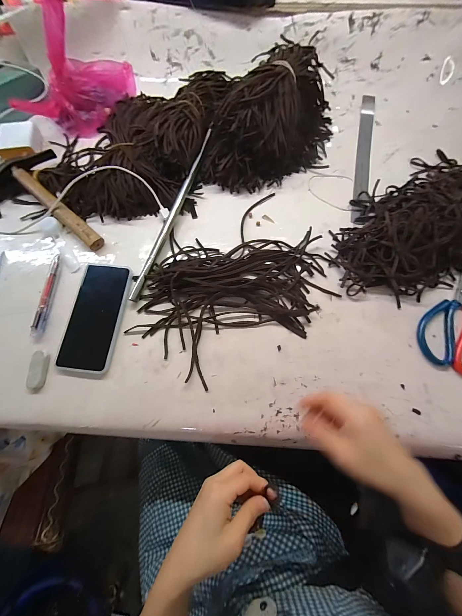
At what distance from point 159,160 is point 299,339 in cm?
37.3

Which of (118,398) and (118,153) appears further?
(118,153)

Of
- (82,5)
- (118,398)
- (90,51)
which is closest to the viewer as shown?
(118,398)

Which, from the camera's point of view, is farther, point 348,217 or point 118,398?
point 348,217

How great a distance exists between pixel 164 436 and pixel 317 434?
19.4 centimetres

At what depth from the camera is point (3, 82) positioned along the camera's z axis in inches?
18.98

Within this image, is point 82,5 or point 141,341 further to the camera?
point 82,5

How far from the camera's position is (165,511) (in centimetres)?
39.4

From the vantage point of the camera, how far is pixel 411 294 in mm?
355

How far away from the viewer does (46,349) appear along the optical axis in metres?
0.34

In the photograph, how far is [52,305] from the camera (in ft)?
1.19

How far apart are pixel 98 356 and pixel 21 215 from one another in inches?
12.28

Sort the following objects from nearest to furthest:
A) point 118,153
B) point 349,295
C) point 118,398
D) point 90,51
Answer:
point 118,398 < point 349,295 < point 118,153 < point 90,51

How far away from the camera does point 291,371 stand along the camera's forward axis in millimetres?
331

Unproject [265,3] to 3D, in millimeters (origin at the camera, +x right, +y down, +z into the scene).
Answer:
(65, -563, 433)

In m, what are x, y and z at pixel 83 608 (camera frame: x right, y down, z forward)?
(-0.381, 0.772, 0.602)

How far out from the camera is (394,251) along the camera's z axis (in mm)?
335

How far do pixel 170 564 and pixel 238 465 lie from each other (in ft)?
0.34

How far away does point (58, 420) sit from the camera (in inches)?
12.67

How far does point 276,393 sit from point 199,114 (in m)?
0.48

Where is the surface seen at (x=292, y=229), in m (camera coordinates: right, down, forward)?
(0.105, -0.133, 0.398)

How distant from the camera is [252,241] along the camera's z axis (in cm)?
39.2

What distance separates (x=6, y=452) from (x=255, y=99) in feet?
2.48
